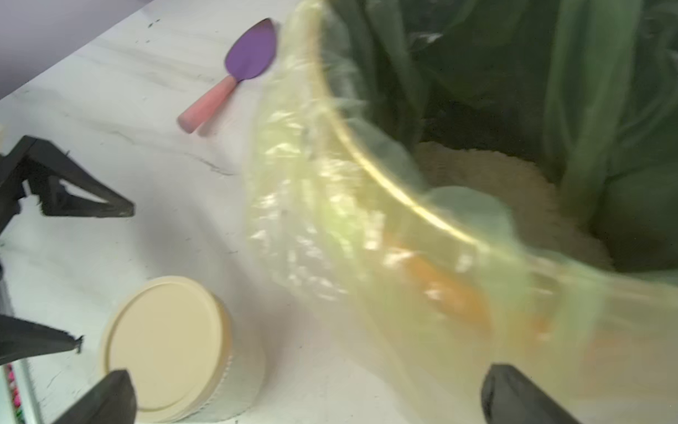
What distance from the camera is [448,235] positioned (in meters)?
0.11

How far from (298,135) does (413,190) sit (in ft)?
0.17

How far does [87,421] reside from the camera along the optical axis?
2.99 inches

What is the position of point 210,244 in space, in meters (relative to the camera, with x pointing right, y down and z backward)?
(-0.147, 0.033, -0.414)

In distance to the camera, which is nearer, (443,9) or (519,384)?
(519,384)

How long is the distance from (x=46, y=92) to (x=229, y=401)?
57.2 cm

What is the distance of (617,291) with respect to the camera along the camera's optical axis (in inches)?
4.05

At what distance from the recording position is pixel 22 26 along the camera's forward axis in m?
0.55

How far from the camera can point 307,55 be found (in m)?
0.15

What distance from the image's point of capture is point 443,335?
12.5cm

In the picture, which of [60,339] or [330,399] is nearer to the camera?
[60,339]

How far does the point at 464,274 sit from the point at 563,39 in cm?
22.8

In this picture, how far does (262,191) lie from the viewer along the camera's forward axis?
0.16 metres

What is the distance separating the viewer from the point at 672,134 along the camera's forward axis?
245 mm

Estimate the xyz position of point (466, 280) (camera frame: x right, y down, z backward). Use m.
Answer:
(0.036, 0.018, -0.113)

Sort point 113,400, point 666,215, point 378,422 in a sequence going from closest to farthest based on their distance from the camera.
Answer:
point 113,400 → point 666,215 → point 378,422

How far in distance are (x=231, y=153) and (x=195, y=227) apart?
100 millimetres

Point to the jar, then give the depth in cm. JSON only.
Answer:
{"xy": [179, 345], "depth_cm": 23.2}
